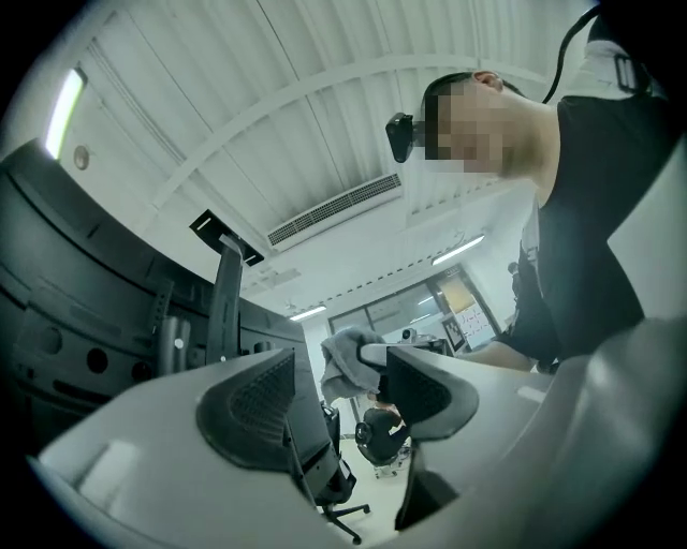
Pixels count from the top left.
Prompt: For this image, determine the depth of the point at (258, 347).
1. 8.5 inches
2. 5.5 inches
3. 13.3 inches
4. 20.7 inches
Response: 3. 13.3 inches

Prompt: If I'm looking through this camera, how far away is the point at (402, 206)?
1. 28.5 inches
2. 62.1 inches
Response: 2. 62.1 inches

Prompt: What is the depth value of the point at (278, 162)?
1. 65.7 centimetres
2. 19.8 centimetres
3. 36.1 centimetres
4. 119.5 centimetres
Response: 4. 119.5 centimetres

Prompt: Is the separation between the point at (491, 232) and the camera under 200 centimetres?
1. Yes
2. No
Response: 2. No

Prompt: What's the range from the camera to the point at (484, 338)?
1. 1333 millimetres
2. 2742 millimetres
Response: 2. 2742 millimetres

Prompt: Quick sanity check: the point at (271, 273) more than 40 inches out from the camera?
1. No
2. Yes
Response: 2. Yes

